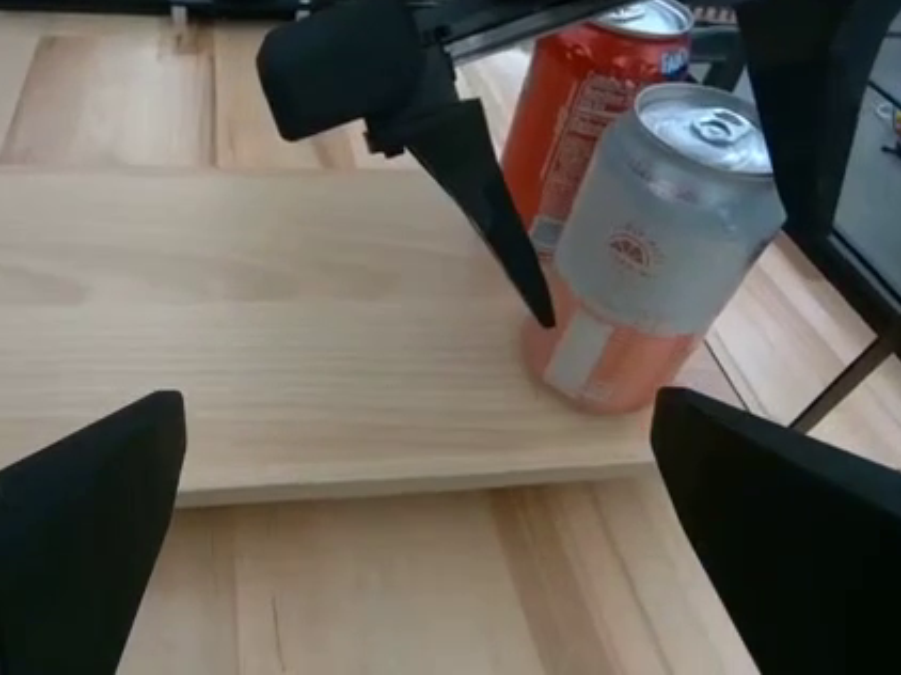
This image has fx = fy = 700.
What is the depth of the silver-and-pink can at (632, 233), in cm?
24.3
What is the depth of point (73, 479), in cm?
7.4
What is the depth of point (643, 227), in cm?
22.9
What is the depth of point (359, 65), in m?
0.169
